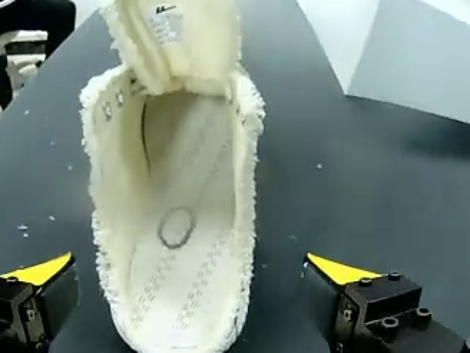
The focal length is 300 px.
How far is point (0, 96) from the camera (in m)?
1.140
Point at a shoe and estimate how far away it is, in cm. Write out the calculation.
Location: (164, 303)
Opposite edges: (90, 173), (254, 173)
Size in pixels = 254 - 90 = 164 px
Real size ≈ 7.8 cm
Distance from the camera = focal length × real size / size in pixels = 300 × 7.8 / 164 = 14.3 cm
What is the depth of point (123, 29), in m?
0.163
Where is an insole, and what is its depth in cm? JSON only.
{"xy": [185, 273], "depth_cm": 17.3}
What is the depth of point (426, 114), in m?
0.313
